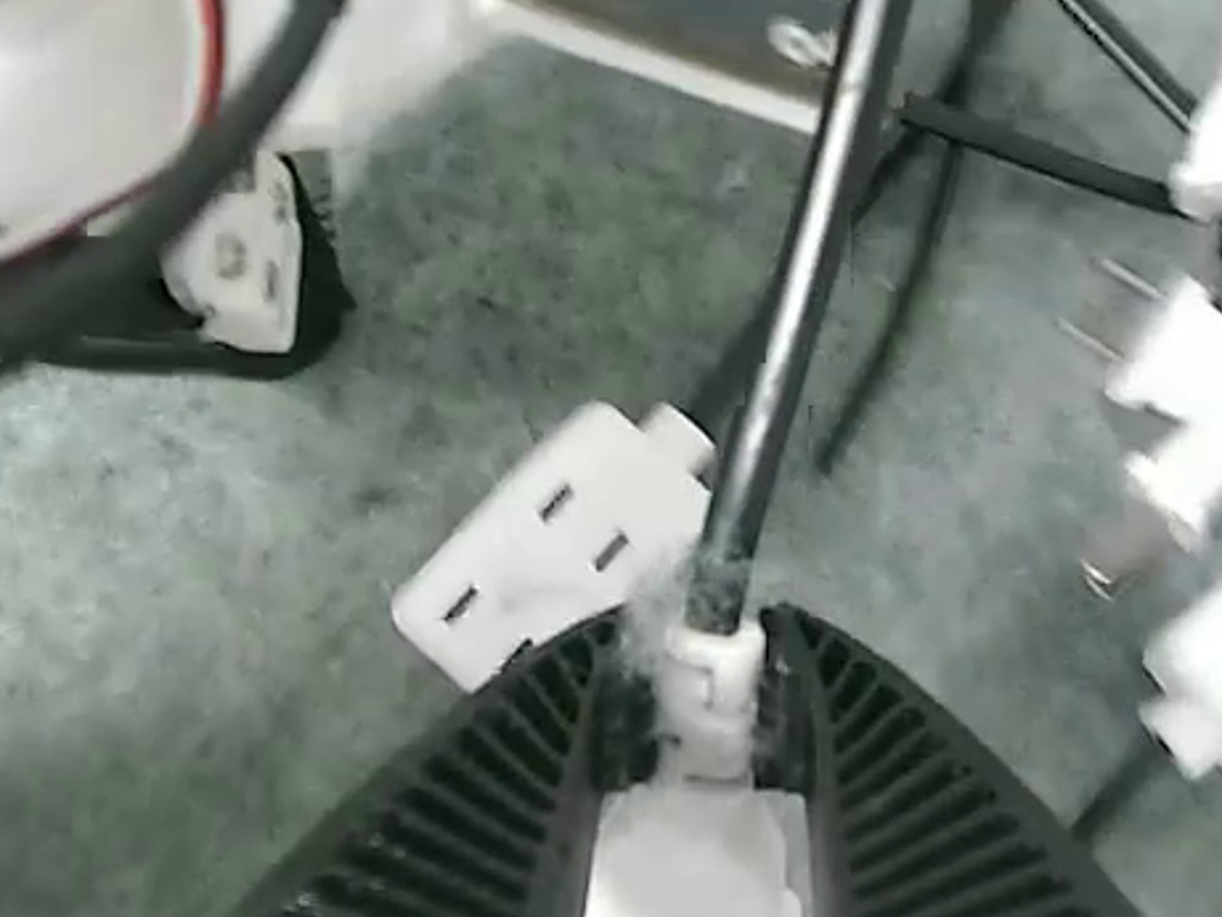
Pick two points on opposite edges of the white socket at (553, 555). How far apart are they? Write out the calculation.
True span ≈ 5.8 cm
Edge pixels: (440, 669), (687, 422)
Span in the image = √((687 − 440)² + (669 − 422)²) = 349 px
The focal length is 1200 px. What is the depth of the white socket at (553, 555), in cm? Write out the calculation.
Distance from the camera = focal length × true span / span in the image = 1200 × 5.8 / 349 = 19.9 cm
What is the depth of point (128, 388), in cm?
23.3
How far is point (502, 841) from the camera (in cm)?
9.3
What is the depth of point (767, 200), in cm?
24.3
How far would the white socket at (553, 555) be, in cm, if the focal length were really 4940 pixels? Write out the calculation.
Distance from the camera = focal length × true span / span in the image = 4940 × 5.8 / 349 = 82.1 cm
